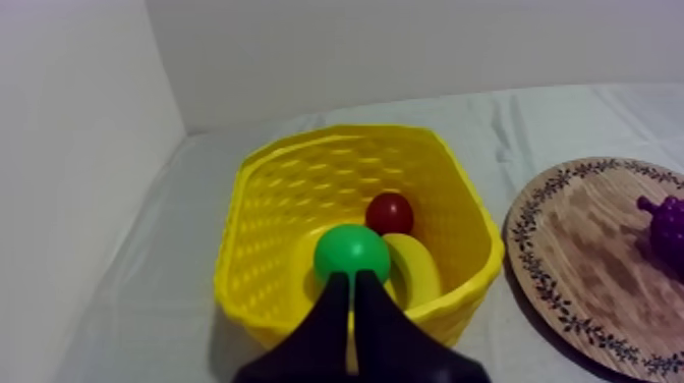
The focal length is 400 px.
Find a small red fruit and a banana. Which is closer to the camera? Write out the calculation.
Small red fruit: pixel (390, 213), depth: about 38.5 cm
Banana: pixel (412, 267), depth: about 32.7 cm
Depths: 32.7 < 38.5
Answer: banana
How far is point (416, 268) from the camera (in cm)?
32.4
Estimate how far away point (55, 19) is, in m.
0.364
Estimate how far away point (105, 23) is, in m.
0.470
